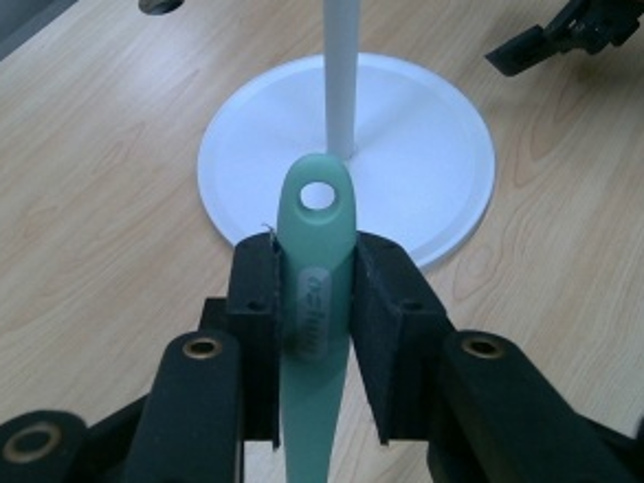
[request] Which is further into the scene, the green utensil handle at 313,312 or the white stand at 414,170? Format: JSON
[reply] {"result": "white stand"}
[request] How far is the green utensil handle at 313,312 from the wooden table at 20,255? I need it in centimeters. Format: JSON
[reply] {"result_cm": 30.6}
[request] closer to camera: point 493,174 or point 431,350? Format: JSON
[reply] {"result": "point 431,350"}
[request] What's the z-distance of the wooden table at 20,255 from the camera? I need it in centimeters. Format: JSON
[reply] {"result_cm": 32.2}
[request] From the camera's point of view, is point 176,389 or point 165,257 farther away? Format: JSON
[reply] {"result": "point 165,257"}
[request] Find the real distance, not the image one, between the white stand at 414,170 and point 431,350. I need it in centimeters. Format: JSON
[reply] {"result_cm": 27.2}
